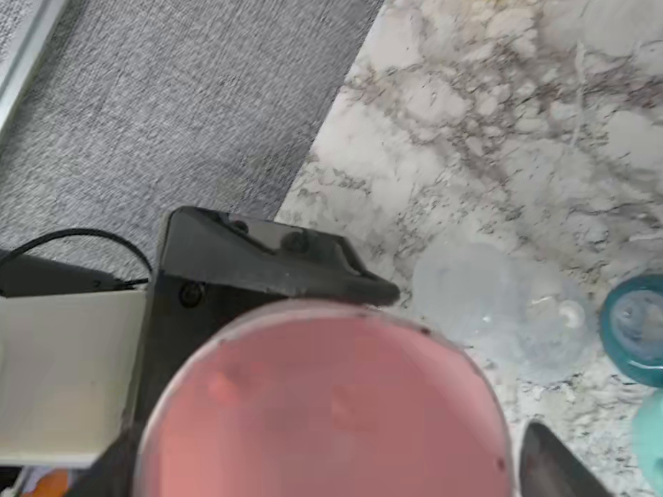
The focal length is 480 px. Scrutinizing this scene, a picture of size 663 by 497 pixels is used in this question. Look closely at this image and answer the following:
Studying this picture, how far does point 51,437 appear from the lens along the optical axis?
0.507 feet

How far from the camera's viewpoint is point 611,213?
378mm

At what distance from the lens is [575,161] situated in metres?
0.410

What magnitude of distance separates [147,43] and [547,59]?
52.0 cm

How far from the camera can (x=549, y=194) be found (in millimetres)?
421

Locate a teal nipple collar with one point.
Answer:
(657, 327)

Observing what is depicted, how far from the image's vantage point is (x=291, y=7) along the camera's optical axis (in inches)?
28.65

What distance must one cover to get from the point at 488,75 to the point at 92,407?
48.9 centimetres

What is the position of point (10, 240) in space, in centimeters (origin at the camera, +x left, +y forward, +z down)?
(43.5, 66.2, -1.5)

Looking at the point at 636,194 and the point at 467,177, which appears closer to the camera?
the point at 636,194

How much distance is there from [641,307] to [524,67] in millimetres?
263

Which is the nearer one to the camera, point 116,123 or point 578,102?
point 578,102

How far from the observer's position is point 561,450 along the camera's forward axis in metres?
0.094

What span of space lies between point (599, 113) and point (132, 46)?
22.95 inches

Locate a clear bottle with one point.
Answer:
(501, 312)

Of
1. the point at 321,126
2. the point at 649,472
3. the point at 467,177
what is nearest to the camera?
the point at 649,472

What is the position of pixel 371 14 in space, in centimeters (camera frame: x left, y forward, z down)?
(-6.8, 79.4, -38.1)

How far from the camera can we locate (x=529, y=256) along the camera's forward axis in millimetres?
421

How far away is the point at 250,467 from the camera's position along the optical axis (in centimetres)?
9.7
